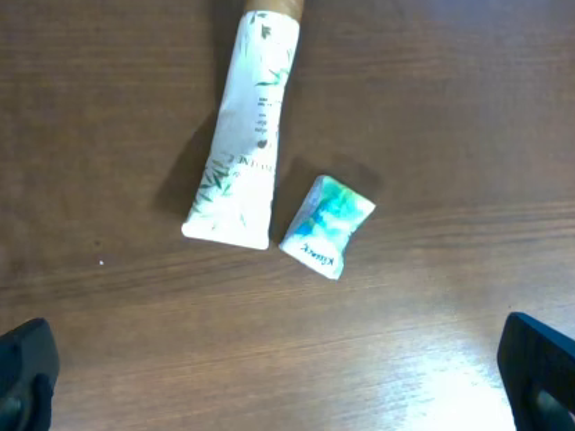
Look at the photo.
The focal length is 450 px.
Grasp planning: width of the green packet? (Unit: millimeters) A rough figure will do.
47 mm
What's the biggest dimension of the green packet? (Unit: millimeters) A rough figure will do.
71 mm
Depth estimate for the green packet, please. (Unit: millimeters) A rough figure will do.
362 mm
